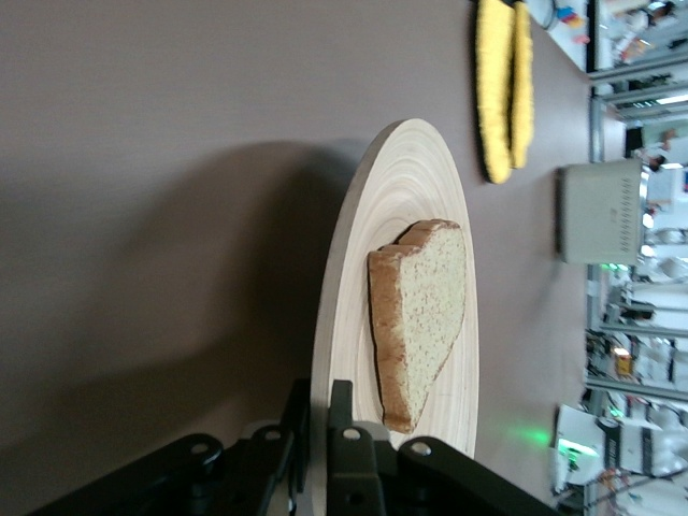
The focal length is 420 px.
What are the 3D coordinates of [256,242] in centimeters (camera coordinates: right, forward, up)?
(-5.0, 22.8, 1.1)

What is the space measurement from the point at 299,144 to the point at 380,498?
210 mm

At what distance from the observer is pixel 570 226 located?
100.3cm

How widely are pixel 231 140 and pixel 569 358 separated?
4.441 feet

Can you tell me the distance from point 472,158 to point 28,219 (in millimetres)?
466

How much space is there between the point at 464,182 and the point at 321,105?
26.9 cm

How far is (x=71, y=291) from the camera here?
6.07 inches

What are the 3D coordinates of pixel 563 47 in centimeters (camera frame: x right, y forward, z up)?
(56.5, 107.8, 56.1)

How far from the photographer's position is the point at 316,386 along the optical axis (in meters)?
0.143

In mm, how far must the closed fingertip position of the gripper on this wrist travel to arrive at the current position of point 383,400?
70

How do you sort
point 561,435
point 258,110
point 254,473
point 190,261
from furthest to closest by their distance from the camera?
point 561,435 → point 258,110 → point 190,261 → point 254,473

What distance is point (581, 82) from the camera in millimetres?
1345

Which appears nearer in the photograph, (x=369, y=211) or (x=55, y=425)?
(x=55, y=425)

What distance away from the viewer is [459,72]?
18.46 inches

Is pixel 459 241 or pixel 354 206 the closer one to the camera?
pixel 354 206

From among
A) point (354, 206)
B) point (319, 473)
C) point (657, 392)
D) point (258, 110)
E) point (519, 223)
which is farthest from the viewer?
point (657, 392)

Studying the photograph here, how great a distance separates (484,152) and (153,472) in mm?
536

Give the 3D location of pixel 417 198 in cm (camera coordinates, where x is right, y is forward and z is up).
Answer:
(4.4, 25.9, 4.0)

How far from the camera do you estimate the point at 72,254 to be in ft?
0.506

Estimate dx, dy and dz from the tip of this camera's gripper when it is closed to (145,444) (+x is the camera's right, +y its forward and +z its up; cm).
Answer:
(-7.7, 1.4, -1.6)

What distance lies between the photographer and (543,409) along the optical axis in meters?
0.943

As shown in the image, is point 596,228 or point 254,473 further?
point 596,228

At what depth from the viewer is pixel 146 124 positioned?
17.6cm

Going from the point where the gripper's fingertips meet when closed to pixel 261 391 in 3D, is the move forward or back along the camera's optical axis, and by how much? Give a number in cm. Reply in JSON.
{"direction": "forward", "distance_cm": 6.9}

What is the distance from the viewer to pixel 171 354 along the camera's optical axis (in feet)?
0.615

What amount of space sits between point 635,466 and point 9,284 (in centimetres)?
128.7

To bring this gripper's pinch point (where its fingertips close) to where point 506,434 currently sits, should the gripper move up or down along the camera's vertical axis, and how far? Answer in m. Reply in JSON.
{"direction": "down", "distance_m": 0.222}
